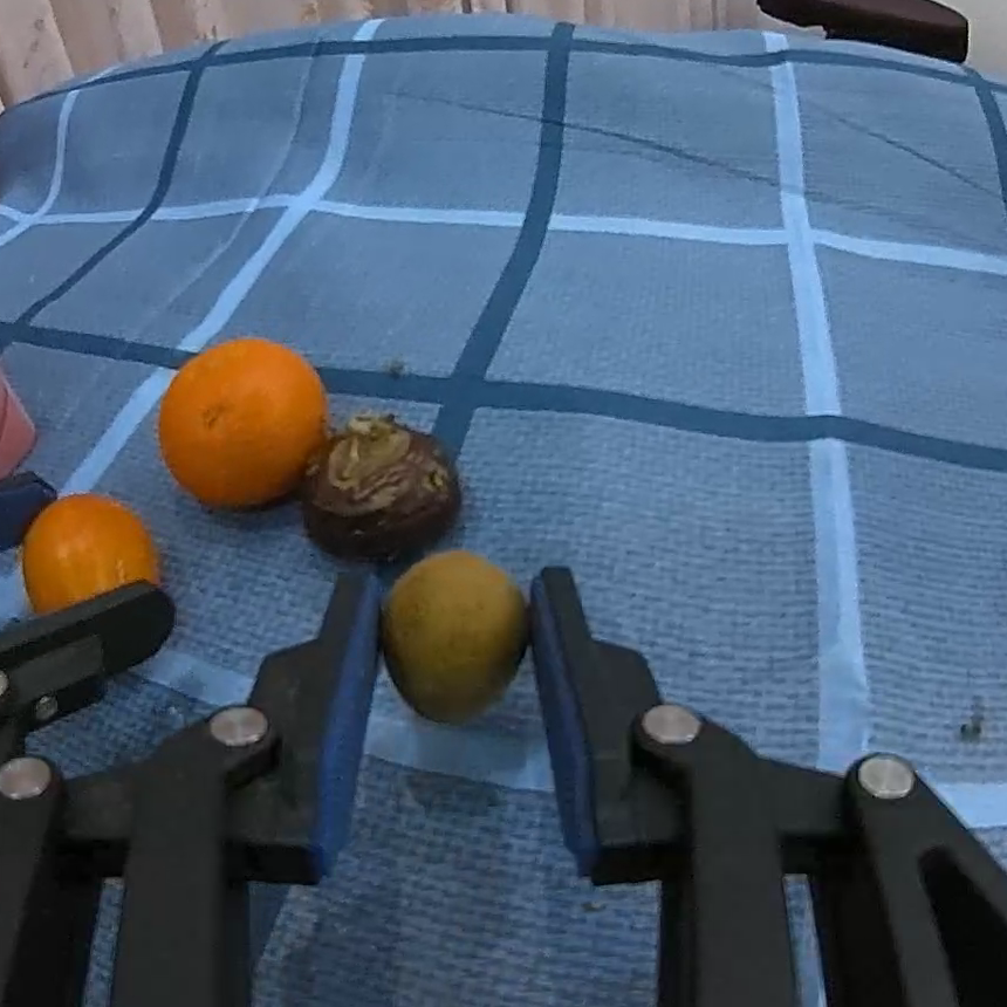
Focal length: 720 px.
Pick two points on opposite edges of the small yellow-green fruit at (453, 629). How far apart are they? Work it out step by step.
True size ≈ 2.7 cm
Endpoints: (419, 561), (491, 705)
Apparent size = √((491 - 419)² + (705 - 561)²) = 161 px
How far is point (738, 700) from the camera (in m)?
0.128
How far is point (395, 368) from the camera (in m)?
0.222
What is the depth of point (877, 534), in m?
0.151
